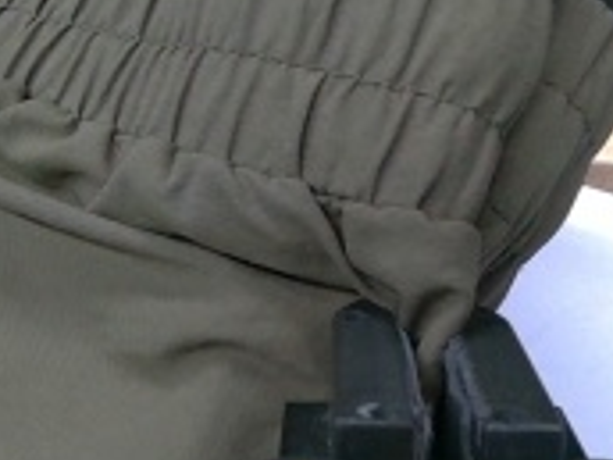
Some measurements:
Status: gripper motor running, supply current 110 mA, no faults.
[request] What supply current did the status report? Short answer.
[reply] 110 mA
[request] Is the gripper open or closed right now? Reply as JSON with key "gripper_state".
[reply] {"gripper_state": "closed, with a fold of cloth pinched between the fingers"}
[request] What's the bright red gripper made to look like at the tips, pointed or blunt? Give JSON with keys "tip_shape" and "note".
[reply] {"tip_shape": "blunt", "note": "the gripper fingers are black, not bright red"}
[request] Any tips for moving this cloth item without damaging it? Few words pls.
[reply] Lift slowly, don't yank the stitching.
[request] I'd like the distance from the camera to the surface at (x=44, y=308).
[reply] Its depth is about 13cm.
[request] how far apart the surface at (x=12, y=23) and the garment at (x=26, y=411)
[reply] roughly 7cm
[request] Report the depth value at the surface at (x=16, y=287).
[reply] About 13cm.
